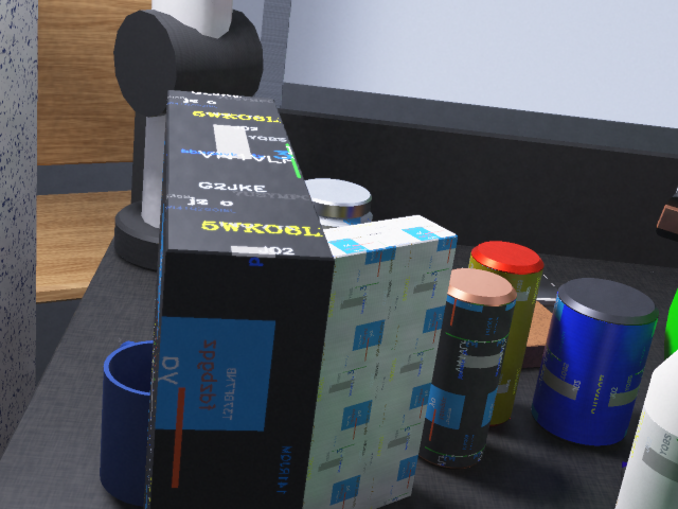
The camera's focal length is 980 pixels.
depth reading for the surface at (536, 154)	115.1 cm.
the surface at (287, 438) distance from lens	34.2 cm.
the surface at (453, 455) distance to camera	67.8 cm.
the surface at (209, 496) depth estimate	34.6 cm.
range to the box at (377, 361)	58.0 cm.
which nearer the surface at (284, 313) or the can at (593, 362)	The surface at (284, 313).
